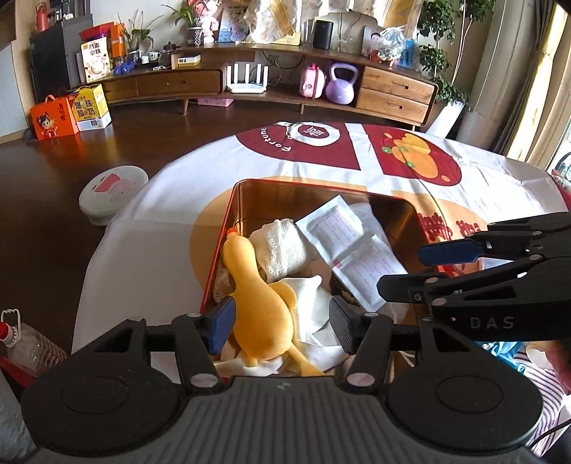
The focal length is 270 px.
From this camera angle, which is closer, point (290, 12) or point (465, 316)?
point (465, 316)

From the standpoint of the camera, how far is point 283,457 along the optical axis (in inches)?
1.50

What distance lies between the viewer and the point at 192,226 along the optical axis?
0.29 m

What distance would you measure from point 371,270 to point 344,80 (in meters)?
1.61

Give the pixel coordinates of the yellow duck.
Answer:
[259, 302]

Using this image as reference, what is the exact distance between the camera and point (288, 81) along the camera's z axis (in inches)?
65.78

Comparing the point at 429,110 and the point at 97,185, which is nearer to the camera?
the point at 97,185

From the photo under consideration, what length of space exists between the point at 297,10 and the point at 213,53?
600 mm

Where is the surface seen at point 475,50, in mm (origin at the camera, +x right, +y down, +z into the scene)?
(1382, -1341, 1165)

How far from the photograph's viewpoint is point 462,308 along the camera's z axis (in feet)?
0.31

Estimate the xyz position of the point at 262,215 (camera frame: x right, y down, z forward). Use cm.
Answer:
(-2.2, -2.4, 28.9)

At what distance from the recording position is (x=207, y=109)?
5.533 feet

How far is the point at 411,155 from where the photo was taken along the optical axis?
0.47 m

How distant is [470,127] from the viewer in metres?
1.51

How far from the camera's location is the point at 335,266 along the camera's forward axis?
0.21 meters

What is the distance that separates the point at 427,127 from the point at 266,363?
78.35 inches

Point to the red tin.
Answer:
(228, 229)

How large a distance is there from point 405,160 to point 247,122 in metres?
1.35

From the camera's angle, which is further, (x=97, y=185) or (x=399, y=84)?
(x=399, y=84)
